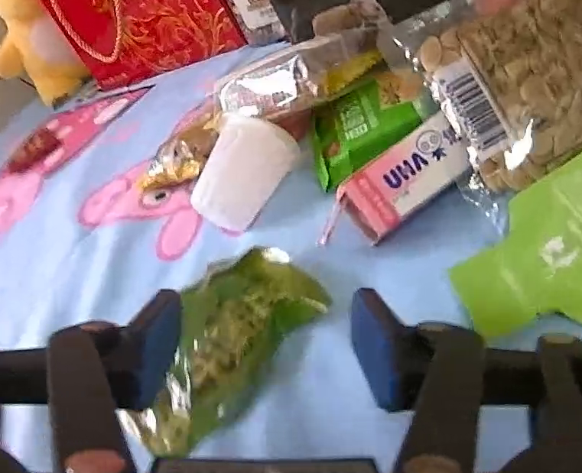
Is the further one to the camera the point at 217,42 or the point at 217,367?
the point at 217,42

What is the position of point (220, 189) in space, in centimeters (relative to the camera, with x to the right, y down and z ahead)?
(-3.2, -2.1, 25.8)

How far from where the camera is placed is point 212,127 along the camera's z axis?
315 millimetres

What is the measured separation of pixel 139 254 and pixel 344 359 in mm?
147

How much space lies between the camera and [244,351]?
0.639 feet

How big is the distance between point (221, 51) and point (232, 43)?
1.7 cm

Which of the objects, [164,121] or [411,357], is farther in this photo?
[164,121]

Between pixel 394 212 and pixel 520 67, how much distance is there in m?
0.07

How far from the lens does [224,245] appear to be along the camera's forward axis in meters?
0.26

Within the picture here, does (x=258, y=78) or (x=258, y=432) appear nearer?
(x=258, y=432)

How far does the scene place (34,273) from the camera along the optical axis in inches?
13.08

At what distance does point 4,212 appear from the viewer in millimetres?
443

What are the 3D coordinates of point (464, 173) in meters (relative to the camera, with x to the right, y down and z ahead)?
(0.062, -0.022, 0.196)

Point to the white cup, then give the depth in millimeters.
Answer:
(241, 173), 256 millimeters

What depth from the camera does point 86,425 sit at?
0.07 m

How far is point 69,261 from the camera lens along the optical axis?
12.53 inches

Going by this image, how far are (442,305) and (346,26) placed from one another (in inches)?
6.83

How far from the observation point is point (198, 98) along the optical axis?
16.44 inches
